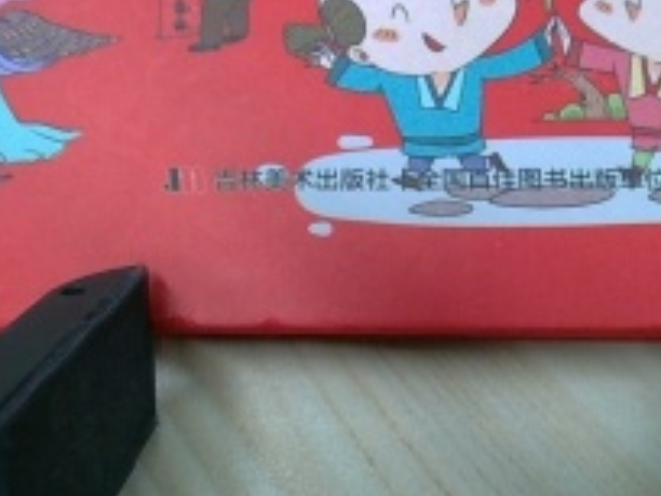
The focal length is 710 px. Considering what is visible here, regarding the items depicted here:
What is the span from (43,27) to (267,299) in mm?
53

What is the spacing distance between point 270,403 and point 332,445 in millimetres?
10

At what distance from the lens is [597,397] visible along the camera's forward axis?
9.7cm

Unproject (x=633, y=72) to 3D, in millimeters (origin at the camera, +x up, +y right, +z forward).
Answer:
(24, 41, 93)

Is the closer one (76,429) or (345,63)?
(76,429)

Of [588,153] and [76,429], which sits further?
[588,153]

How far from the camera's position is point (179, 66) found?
10.0 cm

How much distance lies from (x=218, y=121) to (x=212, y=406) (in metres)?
0.04

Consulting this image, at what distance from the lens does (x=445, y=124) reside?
9.4 centimetres

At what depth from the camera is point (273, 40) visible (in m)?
0.10

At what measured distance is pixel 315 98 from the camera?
0.318 feet

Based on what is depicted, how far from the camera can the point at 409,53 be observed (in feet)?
0.32

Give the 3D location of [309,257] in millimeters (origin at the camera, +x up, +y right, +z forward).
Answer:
(-1, -3, 90)

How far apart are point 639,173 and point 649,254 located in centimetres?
1.1

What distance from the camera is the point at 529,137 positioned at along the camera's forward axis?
9.2 centimetres

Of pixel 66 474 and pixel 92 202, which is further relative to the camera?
pixel 92 202

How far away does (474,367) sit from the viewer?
0.327 ft

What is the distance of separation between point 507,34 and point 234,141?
4.0cm

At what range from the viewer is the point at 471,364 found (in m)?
0.10

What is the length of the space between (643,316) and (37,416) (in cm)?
6.9

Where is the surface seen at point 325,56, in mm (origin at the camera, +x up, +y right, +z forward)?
(27, -1, 98)
